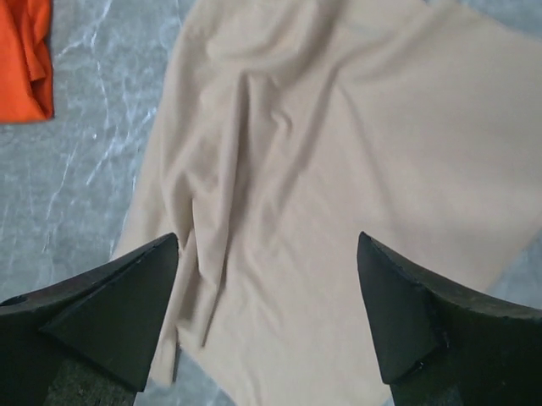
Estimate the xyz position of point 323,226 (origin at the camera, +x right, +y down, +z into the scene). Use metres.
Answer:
(0.045, 0.024, 0.327)

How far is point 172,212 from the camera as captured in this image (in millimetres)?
389

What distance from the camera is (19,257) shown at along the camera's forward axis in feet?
1.719

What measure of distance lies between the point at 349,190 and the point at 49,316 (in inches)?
10.78

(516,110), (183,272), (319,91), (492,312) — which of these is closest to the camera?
(492,312)

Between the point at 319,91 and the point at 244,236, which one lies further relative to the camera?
the point at 244,236

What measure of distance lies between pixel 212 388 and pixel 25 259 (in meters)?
0.365

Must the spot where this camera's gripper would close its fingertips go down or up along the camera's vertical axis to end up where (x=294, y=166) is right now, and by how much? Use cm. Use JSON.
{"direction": "up", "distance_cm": 5.3}

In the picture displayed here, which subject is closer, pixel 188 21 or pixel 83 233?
pixel 188 21

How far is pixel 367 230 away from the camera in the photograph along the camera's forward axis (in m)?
0.311

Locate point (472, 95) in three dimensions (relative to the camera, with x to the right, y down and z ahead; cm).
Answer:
(15.8, -8.6, 26.8)

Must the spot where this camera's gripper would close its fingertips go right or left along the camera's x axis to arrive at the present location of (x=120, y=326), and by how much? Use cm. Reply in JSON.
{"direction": "left", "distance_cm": 4.0}

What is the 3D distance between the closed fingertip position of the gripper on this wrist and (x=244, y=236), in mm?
216

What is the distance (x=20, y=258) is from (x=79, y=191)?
7.21 inches

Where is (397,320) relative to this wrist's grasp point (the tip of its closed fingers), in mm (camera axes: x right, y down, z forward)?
(40, 16, -53)

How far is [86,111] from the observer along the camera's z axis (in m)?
0.434

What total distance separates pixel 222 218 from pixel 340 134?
0.155 meters

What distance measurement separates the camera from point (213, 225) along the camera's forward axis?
0.371 metres

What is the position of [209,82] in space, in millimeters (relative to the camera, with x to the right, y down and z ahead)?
(-74, -129, 359)

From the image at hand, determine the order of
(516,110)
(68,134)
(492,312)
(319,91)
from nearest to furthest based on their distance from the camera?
(492,312) → (516,110) → (319,91) → (68,134)

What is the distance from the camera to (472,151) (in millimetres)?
272

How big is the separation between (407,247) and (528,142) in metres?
0.125

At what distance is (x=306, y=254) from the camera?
33.6 cm

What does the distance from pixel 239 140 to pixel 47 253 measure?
36.7cm

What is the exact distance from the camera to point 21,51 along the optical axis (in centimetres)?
42.1

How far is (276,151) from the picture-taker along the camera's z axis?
0.338m

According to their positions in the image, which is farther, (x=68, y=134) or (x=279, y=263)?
(x=68, y=134)
